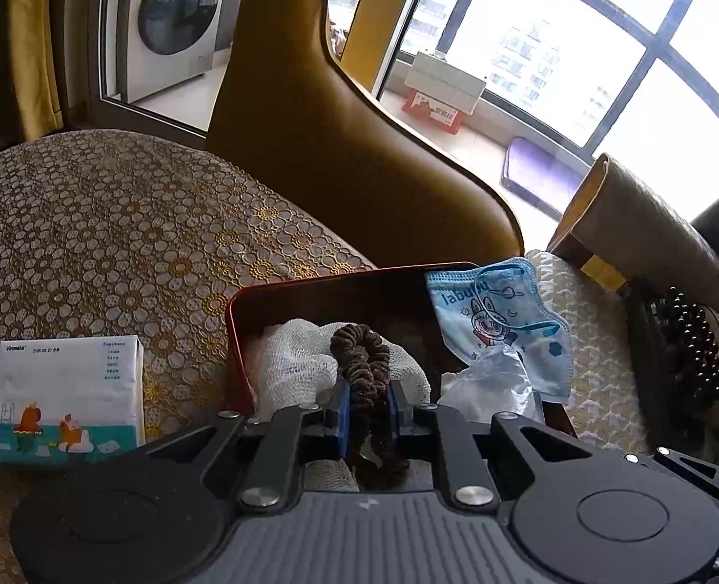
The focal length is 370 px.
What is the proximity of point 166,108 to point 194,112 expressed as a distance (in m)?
0.14

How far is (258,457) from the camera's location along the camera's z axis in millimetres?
70

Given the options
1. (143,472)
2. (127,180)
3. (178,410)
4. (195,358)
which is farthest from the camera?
(127,180)

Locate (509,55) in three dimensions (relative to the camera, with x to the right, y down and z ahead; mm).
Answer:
(877, -1411, 1697)

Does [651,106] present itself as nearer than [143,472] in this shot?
No

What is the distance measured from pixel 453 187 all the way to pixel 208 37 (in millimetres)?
1727

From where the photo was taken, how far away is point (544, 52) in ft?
5.22

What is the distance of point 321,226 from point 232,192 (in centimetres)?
9.4

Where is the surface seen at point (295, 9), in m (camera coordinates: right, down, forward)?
(-0.104, -0.447, 0.442)

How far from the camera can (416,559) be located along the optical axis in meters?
0.04

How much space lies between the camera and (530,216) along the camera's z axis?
1.60m

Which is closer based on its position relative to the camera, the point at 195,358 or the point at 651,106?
the point at 195,358

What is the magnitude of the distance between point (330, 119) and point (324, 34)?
162mm

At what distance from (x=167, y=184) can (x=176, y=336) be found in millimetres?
170

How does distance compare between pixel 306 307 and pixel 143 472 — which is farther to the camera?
pixel 306 307

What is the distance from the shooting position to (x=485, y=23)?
5.294 feet

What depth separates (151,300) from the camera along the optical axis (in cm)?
23.7

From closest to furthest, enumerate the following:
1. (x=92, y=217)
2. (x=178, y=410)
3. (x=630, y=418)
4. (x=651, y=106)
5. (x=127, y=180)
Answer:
(x=178, y=410) < (x=92, y=217) < (x=127, y=180) < (x=630, y=418) < (x=651, y=106)

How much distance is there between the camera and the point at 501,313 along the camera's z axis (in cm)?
22.8

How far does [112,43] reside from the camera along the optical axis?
0.93m

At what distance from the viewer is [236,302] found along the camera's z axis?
0.608 feet

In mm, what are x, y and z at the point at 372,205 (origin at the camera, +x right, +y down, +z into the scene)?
(21, -137, 570)

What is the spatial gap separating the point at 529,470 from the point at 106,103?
1574mm
